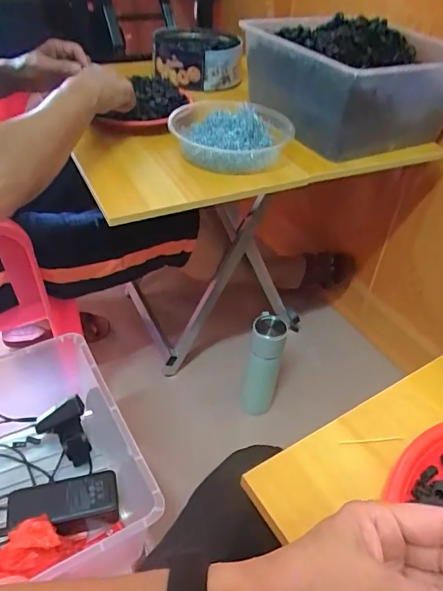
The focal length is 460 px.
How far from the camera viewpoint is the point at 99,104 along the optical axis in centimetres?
66.4

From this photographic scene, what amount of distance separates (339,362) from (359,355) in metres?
0.051

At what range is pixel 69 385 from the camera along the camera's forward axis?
69.0 centimetres

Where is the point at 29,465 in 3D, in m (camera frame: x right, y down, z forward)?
(-0.275, 0.243, 0.669)

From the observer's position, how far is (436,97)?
2.527ft

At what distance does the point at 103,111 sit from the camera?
0.687 metres

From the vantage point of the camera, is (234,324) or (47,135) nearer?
(47,135)

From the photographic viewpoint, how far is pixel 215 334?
1.262m

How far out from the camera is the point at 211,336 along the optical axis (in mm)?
1264

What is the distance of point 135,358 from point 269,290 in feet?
1.179

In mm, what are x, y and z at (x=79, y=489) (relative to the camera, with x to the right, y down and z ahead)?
(-181, 246, 593)

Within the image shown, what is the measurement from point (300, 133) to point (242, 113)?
0.167 m

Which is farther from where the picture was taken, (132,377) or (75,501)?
(132,377)

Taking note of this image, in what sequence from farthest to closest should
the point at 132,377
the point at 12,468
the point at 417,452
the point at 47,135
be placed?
the point at 132,377 → the point at 12,468 → the point at 47,135 → the point at 417,452

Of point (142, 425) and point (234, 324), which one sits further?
point (234, 324)

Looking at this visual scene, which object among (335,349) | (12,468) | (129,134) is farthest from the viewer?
(335,349)

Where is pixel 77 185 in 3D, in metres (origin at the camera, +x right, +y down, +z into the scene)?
(-0.219, -0.168, 0.707)

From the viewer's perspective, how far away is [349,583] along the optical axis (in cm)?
21.8

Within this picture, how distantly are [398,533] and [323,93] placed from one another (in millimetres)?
668

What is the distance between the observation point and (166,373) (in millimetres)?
1082

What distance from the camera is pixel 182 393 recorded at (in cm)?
109.3

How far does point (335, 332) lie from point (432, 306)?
289mm

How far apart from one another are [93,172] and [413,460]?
0.670 meters
